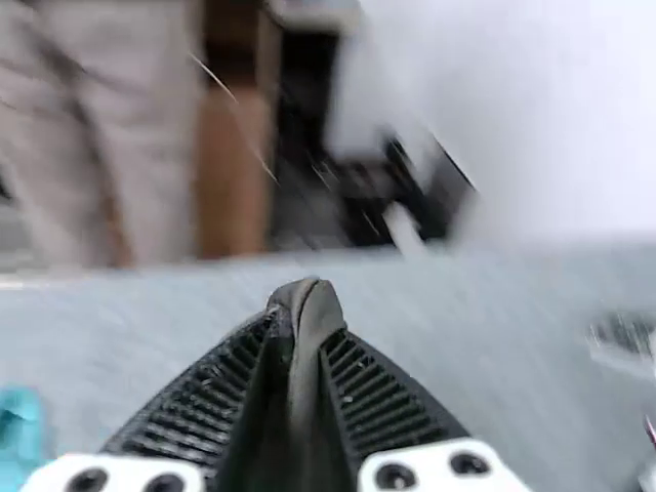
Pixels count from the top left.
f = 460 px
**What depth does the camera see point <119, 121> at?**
74.6 cm

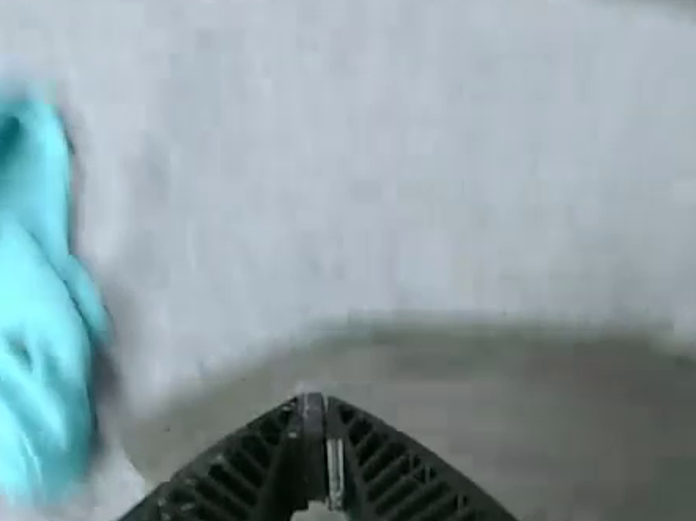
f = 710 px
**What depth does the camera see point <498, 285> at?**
33.0 cm

